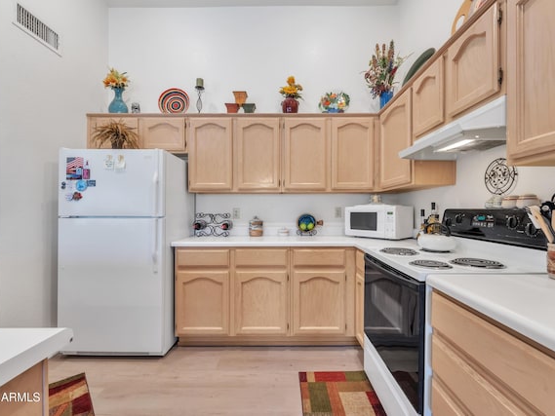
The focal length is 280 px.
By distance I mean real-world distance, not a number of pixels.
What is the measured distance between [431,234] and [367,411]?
112cm

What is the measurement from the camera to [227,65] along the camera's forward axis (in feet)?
9.54

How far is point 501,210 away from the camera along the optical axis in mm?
1455

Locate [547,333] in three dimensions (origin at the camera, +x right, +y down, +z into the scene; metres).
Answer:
(0.58, 0.27, 0.59)

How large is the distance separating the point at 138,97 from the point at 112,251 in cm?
169

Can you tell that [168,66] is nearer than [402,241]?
No

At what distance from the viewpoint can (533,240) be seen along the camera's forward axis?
1.27m

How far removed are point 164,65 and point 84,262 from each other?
2.06m

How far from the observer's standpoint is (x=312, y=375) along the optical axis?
1.92 meters

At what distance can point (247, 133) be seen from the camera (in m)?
2.60

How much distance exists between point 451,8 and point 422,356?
2310mm

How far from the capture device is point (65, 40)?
2.39m

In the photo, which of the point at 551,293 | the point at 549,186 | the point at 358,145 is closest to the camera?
the point at 551,293

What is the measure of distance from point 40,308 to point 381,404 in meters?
2.46

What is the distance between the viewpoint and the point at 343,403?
164 centimetres

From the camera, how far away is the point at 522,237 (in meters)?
1.33

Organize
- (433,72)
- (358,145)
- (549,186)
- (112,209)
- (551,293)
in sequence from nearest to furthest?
(551,293), (549,186), (433,72), (112,209), (358,145)

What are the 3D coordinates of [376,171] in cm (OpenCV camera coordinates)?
(92, -33, 256)

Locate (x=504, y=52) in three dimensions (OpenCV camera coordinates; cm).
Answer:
(92, -63, 111)

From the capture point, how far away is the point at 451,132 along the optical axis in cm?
127

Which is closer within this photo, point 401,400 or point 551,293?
point 551,293

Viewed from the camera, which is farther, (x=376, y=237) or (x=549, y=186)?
(x=376, y=237)

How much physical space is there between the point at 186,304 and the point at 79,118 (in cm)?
192
